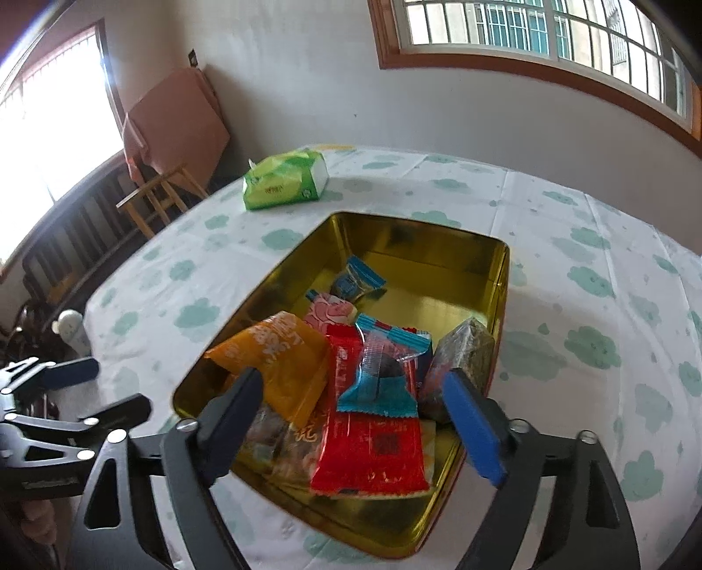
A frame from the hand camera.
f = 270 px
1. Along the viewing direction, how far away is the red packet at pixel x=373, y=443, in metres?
Approx. 0.128 m.
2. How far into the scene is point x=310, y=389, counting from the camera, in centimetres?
Approx. 15.8 cm.
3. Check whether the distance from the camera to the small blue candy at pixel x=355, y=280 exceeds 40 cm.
No.
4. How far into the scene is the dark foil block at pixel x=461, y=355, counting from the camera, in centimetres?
Approx. 14.1 cm.
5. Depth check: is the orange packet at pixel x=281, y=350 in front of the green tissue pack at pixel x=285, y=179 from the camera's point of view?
Yes.
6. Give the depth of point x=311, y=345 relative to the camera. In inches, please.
Approx. 6.6 in.
